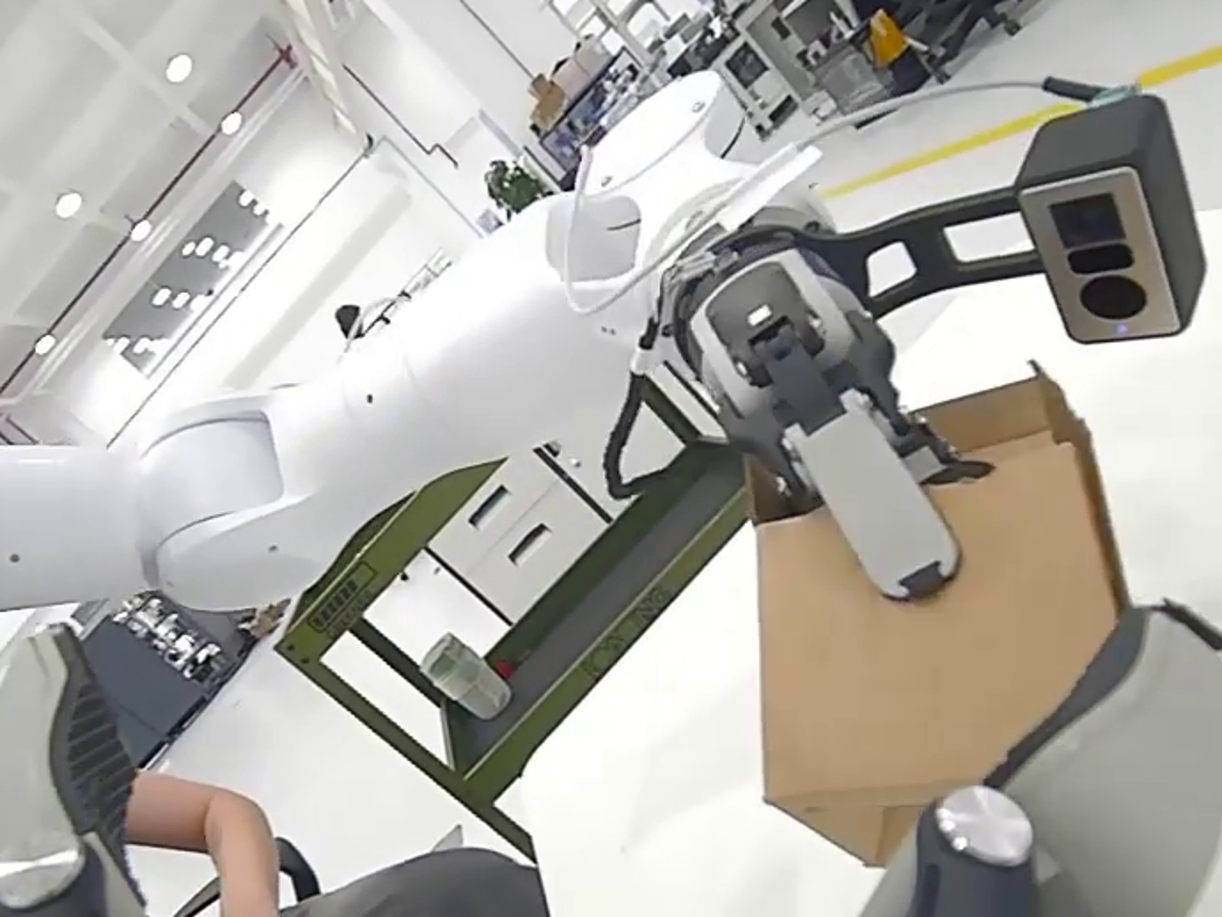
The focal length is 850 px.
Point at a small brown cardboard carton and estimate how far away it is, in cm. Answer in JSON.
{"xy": [885, 703], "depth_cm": 20.0}
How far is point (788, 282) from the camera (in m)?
0.25
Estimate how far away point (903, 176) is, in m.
3.21
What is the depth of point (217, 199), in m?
6.25
